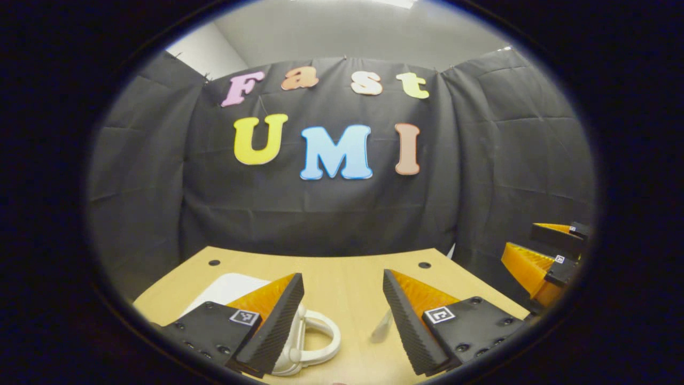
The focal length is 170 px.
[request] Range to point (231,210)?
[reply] About 0.526 m.
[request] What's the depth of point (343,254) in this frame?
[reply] About 0.561 m.
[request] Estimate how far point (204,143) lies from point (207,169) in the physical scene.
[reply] About 0.133 m.
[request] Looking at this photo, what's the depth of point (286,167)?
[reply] About 0.538 m.
